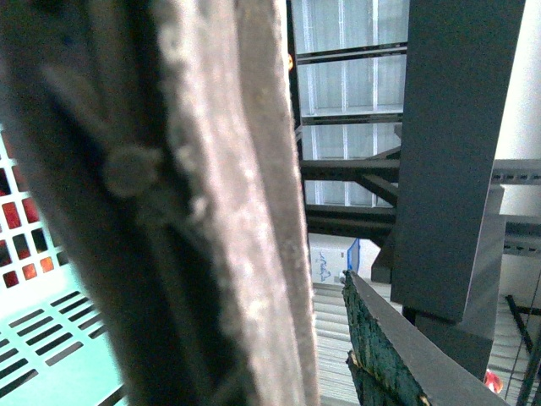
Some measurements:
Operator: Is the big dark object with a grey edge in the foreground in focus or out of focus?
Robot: Out of focus
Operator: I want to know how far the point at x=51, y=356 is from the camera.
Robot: About 9.8 in
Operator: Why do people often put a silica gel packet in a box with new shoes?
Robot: It absorbs moisture and helps keep the shoes dry.
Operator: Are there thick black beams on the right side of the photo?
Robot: Yes, there are thick black beams on the right side.
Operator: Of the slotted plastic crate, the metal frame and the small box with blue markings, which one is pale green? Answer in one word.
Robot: Crate
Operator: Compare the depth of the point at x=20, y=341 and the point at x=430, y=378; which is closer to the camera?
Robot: The point at x=430, y=378
